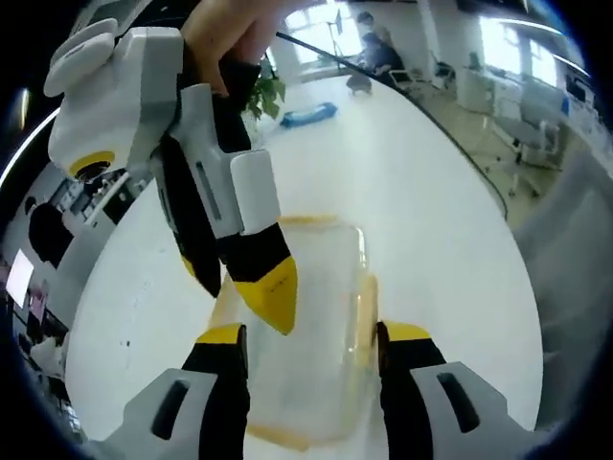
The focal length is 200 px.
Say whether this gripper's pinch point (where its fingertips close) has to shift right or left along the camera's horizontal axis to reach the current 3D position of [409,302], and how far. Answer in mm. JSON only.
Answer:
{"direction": "right", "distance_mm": 96}

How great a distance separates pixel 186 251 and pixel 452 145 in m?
0.475

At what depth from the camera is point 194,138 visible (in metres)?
0.065

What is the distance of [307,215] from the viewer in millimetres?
287

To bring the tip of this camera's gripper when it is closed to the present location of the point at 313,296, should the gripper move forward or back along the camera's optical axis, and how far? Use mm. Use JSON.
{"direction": "forward", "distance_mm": 80}

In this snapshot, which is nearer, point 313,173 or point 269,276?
point 269,276

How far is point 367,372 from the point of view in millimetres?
141

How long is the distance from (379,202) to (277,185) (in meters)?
0.186

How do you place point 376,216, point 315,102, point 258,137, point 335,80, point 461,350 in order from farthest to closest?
point 335,80 > point 315,102 > point 258,137 > point 376,216 > point 461,350

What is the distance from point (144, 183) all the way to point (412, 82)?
139.95 inches

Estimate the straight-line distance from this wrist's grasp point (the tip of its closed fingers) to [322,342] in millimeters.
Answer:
71

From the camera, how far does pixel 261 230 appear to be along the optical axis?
0.080 meters

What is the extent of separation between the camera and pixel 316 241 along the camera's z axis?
0.824 ft

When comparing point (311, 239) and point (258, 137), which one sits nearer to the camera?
point (311, 239)

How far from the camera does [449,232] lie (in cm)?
20.7

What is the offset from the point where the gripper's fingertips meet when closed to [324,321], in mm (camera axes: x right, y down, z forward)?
(14, 38, 59)

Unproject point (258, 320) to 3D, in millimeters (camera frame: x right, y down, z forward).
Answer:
(-58, 98, 199)

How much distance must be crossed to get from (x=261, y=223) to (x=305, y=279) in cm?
15.3

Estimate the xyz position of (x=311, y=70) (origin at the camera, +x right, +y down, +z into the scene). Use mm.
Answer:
(-8, -2876, 2844)

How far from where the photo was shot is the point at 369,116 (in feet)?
1.642

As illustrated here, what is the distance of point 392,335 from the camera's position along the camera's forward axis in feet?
0.277

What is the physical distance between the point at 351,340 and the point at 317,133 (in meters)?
0.473

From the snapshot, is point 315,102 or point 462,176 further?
point 315,102

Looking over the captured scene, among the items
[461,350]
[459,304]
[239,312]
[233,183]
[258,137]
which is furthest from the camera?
[258,137]

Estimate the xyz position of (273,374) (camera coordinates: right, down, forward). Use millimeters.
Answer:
(-37, 137, 156)

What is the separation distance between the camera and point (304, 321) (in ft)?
0.617

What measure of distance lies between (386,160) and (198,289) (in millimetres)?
368
